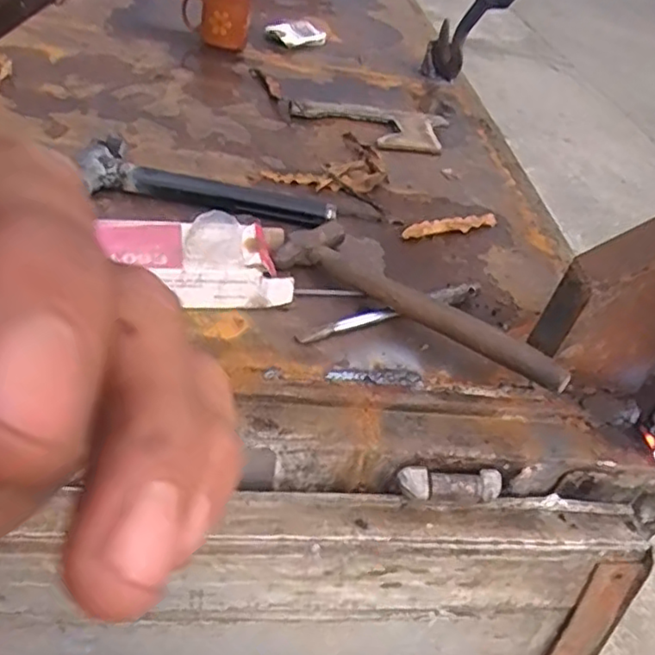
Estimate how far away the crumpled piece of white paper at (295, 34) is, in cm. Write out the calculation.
Edges: (267, 37), (324, 31)
Actual span ≈ 9.6 cm
Span in the image = √((324 - 267)² + (37 - 31)²) = 57 px
Focal length ≈ 640 px
Depth = focal length × actual span / span in the image = 640 × 9.6 / 57 = 107.8 cm
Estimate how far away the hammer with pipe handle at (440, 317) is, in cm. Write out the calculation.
Edges: (282, 244), (569, 374)
Actual span ≈ 28.6 cm
Span in the image = √((569 - 282)² + (374 - 244)²) = 315 px
Depth = focal length × actual span / span in the image = 640 × 28.6 / 315 = 58.1 cm
